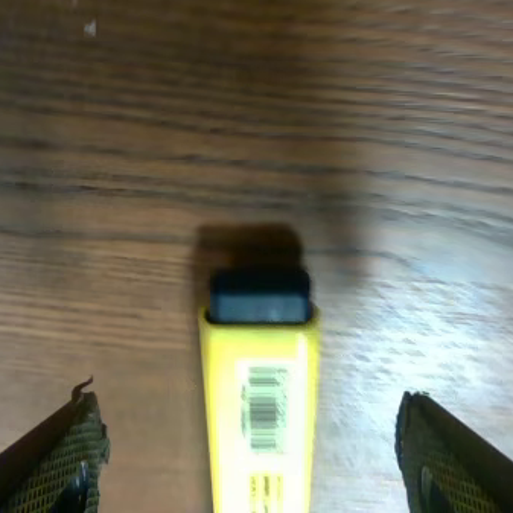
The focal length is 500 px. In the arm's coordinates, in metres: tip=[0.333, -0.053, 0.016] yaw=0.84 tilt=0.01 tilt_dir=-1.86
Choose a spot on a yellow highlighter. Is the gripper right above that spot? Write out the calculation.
Yellow highlighter: at (256, 320)
Going straight down, the gripper lands at: (254, 383)
Error right in the image ≈ 0.000 m
Error up in the image ≈ 0.013 m
Image right, in the arm's axes = (cos(yaw), sin(yaw)) = (cos(0.84), sin(0.84)) = (0.667, 0.745)
Image up, in the arm's axes = (-sin(yaw), cos(yaw)) = (-0.745, 0.667)
Move = error right · image right + error up · image up = 0.000 · (0.667, 0.745) + 0.013 · (-0.745, 0.667) = (-0.010, 0.009) m
Target = tip + move = (0.333, -0.053) + (-0.010, 0.009) = (0.323, -0.044) m
Distance to move = √((-0.010)² + 0.009²) = 0.013 m
Lined up (within 0.02 m)? 0.013 < 0.02, so yes
